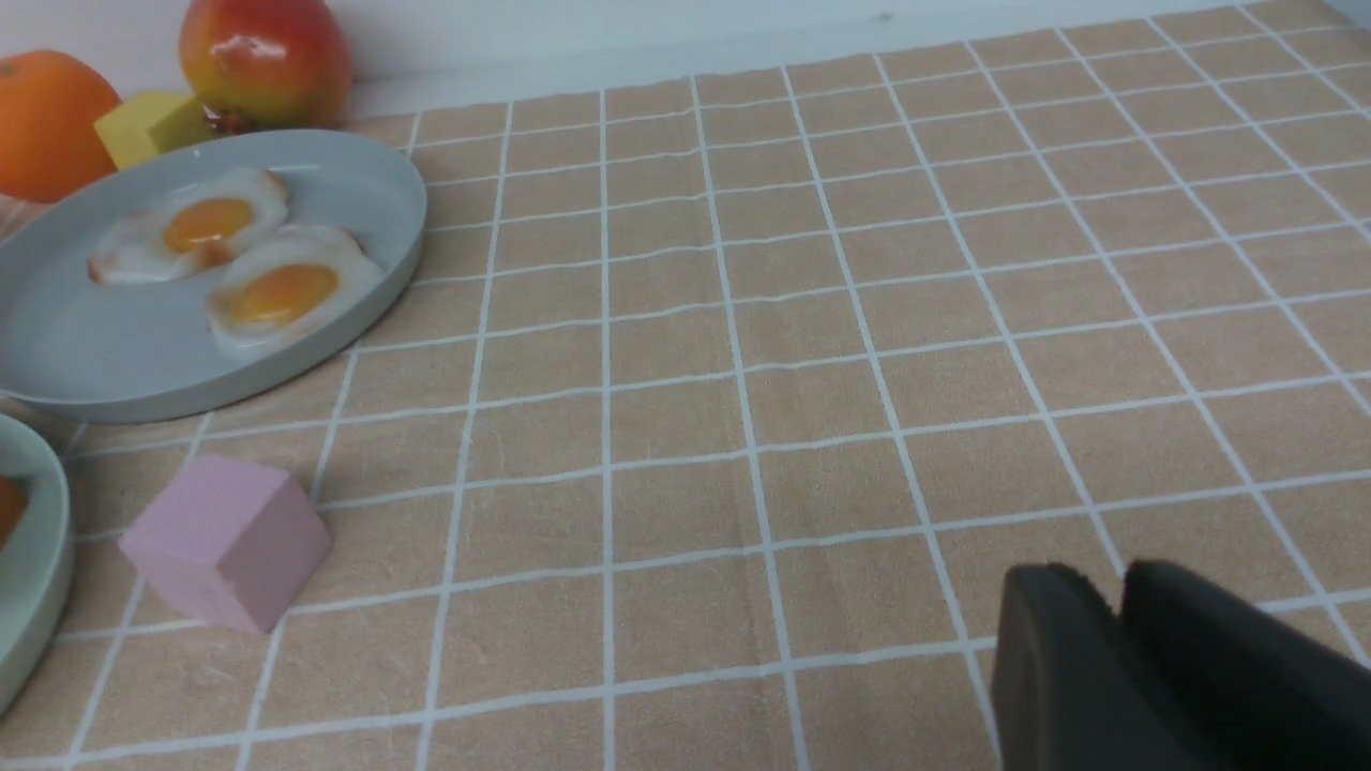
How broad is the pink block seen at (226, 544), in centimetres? 4.7cm
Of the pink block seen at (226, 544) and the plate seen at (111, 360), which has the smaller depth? the pink block
